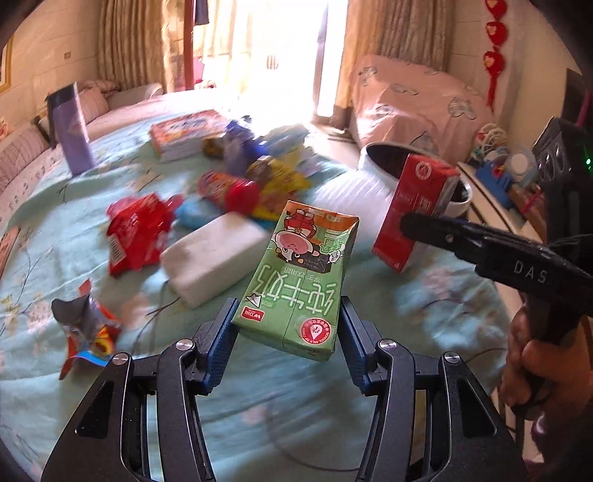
how far away is pixel (245, 369) from the camera in this shot
About 132 millimetres
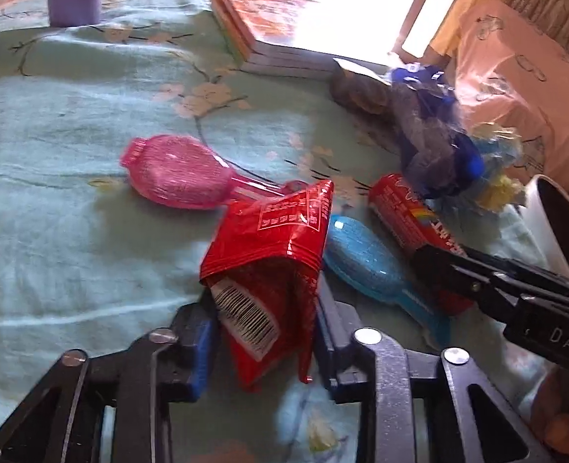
how far away is pixel (146, 94) from the camera in this shot
About 184 millimetres
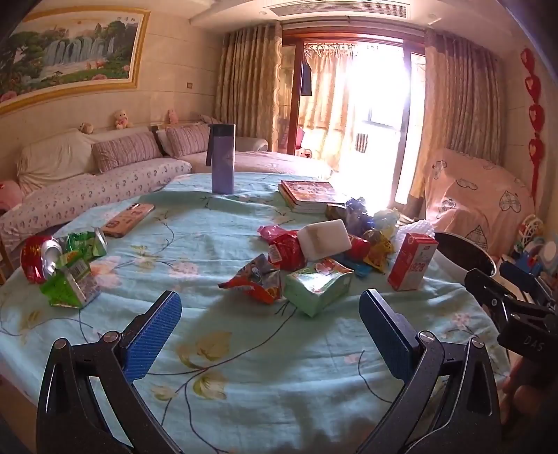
how far away is pixel (291, 227) from the camera in this shot
About 446 millimetres
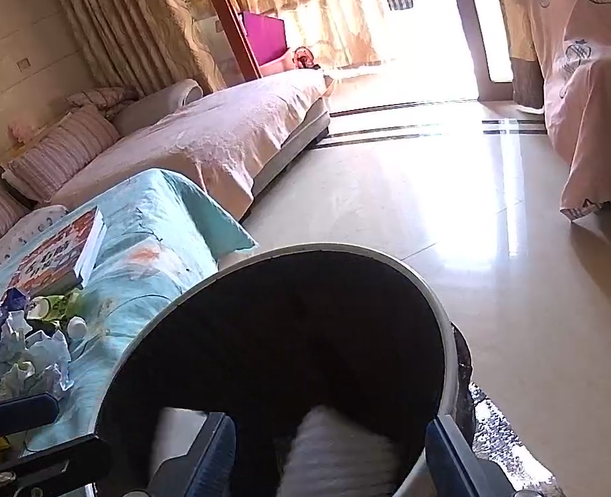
how far away is pixel (182, 57) from the camera in this shot
About 2281 millimetres
